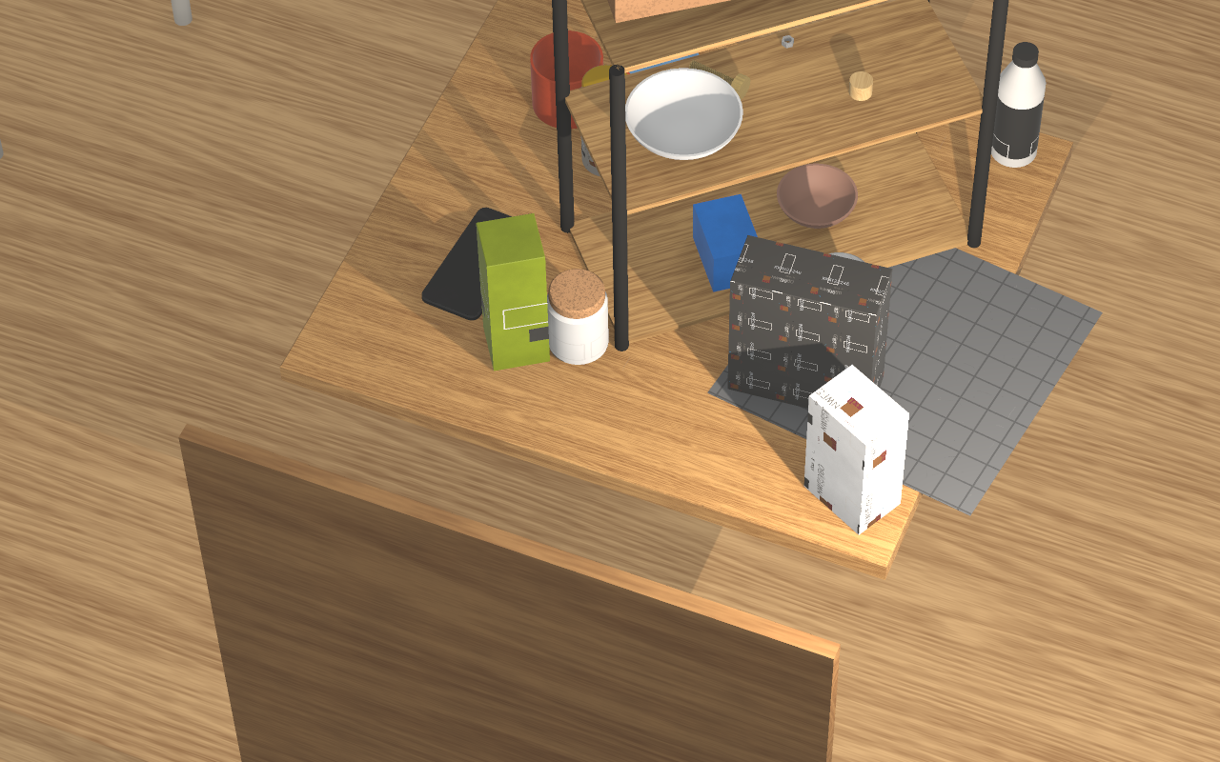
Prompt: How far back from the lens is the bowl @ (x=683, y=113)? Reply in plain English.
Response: It's roughly 3.84 meters from the lens.

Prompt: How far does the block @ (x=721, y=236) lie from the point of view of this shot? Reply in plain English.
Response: About 3.96 meters from the camera.

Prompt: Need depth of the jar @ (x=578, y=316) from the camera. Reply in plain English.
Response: Around 3.86 meters.

